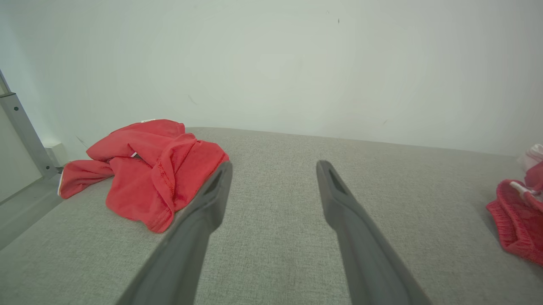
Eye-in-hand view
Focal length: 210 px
Question: Distance of point (x=337, y=281) from the lens?
a) 19 cm
b) 12 cm
Answer: a

Question: What is the true 3D distance from point (x=473, y=53) to point (x=490, y=181)?
a) 62 cm
b) 38 cm
c) 14 cm
d) 23 cm
Answer: b

Question: In this picture, how far from the camera is point (x=66, y=191)?
a) 63 cm
b) 30 cm
c) 288 cm
d) 135 cm
Answer: b

Question: What's the range from the camera to point (x=78, y=268)?
a) 19 cm
b) 36 cm
c) 69 cm
Answer: a

